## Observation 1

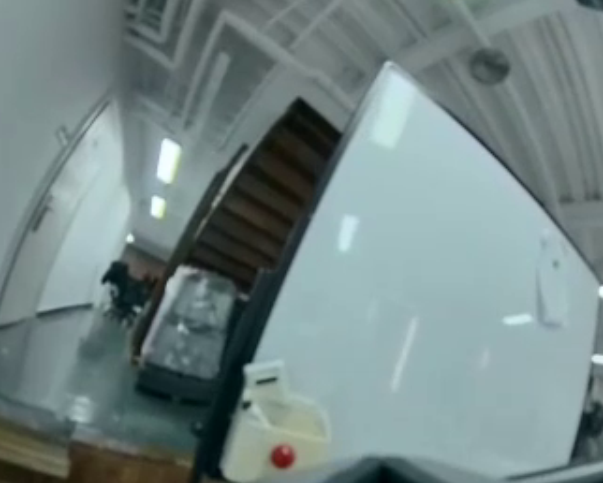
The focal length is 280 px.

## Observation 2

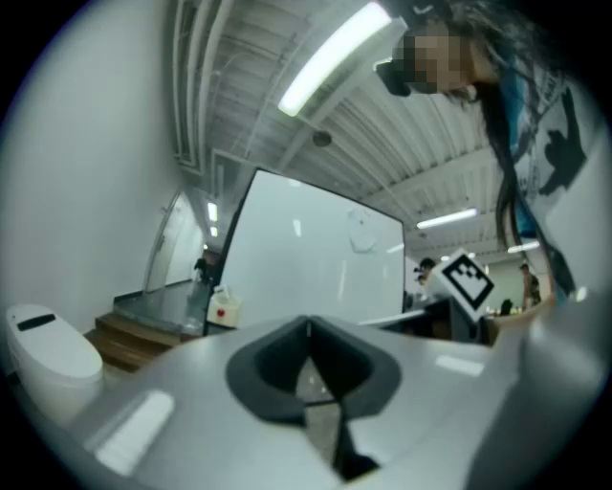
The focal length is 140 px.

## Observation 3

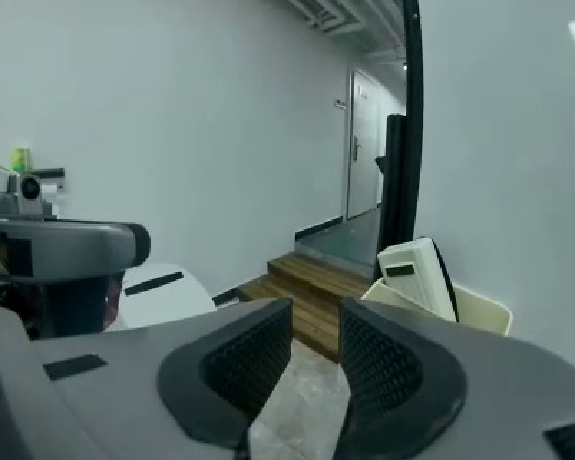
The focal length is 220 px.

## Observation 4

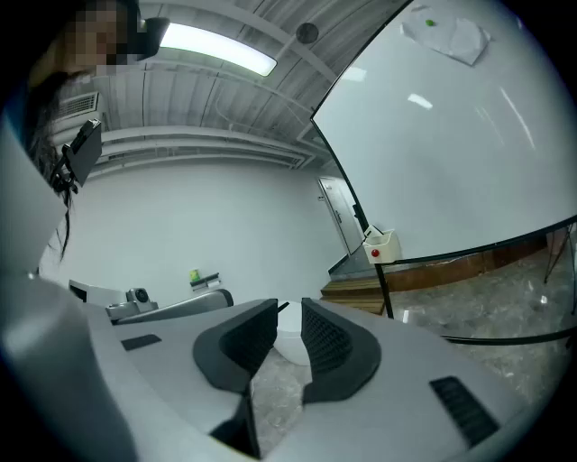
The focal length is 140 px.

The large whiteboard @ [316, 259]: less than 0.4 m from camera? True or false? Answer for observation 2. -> false
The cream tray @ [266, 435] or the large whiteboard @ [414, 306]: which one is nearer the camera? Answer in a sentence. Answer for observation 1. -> Looking at the cream tray @ [266, 435] and the large whiteboard @ [414, 306], the camera sits closer to the cream tray.
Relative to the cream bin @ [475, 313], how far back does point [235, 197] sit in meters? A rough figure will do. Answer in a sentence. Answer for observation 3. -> Point [235, 197] sits deeper in the scene than the cream bin @ [475, 313], by 1.4 m.
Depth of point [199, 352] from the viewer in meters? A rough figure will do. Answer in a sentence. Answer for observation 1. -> The range from the camera to point [199, 352] is 2.4 m.
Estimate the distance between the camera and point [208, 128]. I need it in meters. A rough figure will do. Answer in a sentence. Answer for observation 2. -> Seen from the camera, point [208, 128] lies at a depth of 1.5 m.
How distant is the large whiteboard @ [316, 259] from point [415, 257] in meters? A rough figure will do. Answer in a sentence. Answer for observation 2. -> The large whiteboard @ [316, 259] lies at a distance from point [415, 257] of about 4.9 m.
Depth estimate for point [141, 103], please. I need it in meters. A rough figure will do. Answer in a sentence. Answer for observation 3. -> The estimated depth of point [141, 103] from the camera is 1.0 m.
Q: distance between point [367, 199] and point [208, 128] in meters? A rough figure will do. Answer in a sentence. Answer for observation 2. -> Point [367, 199] and point [208, 128] sit about 3.0 m from each other.
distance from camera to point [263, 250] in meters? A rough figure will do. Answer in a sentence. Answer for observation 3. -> By my estimate, point [263, 250] is 1.9 m from the camera.
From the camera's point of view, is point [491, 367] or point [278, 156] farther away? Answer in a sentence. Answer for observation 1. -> Of point [278, 156] and point [491, 367], the one with the larger depth is point [278, 156].
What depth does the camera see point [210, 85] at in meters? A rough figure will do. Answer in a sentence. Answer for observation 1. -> In camera coordinates, point [210, 85] has a depth of 2.4 m.
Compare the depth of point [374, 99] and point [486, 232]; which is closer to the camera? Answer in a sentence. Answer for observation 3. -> Out of point [374, 99] and point [486, 232], closest to the camera is point [486, 232].
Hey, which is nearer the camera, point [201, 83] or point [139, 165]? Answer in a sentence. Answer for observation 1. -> Point [201, 83] and point [139, 165] differ in depth, and the closer of them is point [201, 83].
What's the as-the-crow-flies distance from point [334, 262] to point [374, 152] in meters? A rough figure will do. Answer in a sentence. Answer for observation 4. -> Point [334, 262] and point [374, 152] are 2.4 m apart.
